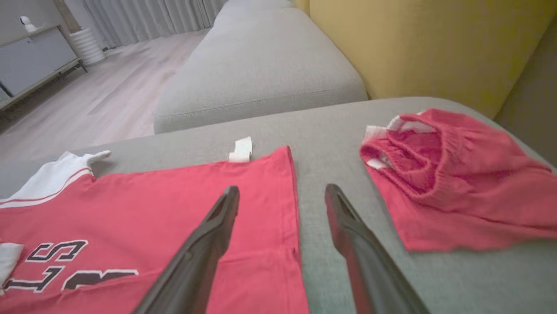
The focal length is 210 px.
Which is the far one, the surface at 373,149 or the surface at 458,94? The surface at 458,94.
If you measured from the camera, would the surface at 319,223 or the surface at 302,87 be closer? The surface at 319,223.
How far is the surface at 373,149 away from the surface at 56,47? 310.4 cm.
